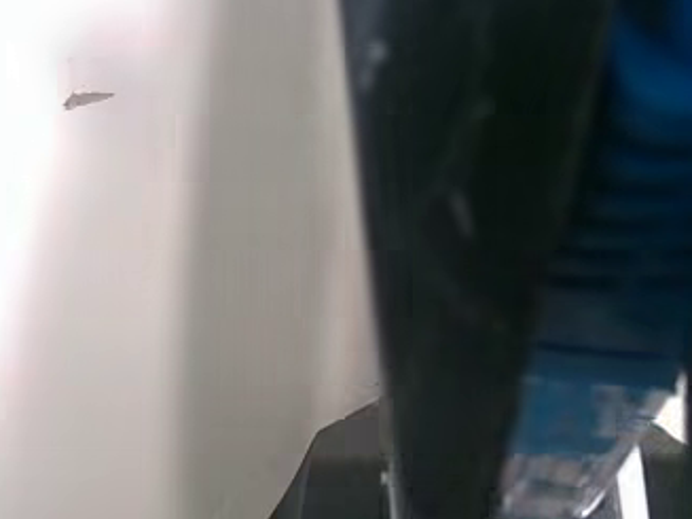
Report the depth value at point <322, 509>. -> Depth: 6.6 cm.
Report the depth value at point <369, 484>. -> Depth: 6.9 cm.
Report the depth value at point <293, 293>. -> Depth: 11.2 cm.
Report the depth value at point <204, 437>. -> Depth: 10.3 cm.
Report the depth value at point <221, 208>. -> Depth: 11.9 cm.
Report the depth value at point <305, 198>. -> Depth: 12.0 cm.
